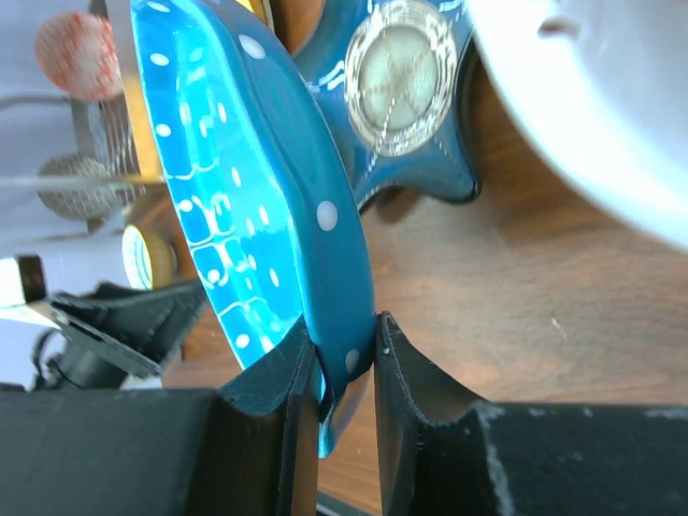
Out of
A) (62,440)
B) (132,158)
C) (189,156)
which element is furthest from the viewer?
(132,158)

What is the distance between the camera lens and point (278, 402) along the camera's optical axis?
0.229 feet

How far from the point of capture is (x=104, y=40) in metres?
0.579

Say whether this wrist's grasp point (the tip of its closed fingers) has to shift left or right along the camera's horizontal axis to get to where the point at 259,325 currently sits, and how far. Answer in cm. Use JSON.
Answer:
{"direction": "left", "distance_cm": 5.1}

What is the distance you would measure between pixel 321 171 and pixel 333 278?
0.028 metres

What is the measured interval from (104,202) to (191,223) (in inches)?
24.11

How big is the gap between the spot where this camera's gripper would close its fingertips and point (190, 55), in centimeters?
14.1

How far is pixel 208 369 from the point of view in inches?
26.86

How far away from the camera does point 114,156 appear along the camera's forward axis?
69.6cm

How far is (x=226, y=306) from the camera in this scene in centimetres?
25.0

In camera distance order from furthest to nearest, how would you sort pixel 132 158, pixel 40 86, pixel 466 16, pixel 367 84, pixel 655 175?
pixel 40 86 → pixel 132 158 → pixel 367 84 → pixel 466 16 → pixel 655 175

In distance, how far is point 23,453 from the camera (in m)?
0.031

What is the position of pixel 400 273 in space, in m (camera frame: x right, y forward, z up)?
(0.040, 0.350, -0.007)

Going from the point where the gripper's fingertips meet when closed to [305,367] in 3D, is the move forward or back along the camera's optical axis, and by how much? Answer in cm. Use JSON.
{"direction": "back", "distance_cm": 5.7}

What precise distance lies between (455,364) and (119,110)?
61.2 cm

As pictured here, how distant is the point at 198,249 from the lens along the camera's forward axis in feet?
0.830

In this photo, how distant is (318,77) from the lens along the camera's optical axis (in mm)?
349

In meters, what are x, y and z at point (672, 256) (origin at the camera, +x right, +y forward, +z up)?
(0.165, 0.215, 0.004)

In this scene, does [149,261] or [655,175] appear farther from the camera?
[149,261]

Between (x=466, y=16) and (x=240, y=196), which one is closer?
(x=240, y=196)

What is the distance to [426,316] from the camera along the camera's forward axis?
0.340 metres

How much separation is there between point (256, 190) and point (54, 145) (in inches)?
31.58

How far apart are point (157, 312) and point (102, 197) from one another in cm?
52.3

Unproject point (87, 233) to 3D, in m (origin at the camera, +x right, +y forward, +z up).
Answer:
(-0.515, 0.814, 0.060)

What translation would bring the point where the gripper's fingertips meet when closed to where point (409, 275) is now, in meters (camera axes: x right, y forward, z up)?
(0.047, 0.195, 0.009)

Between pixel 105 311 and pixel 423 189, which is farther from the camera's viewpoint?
pixel 105 311

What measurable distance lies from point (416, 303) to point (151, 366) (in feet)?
0.714
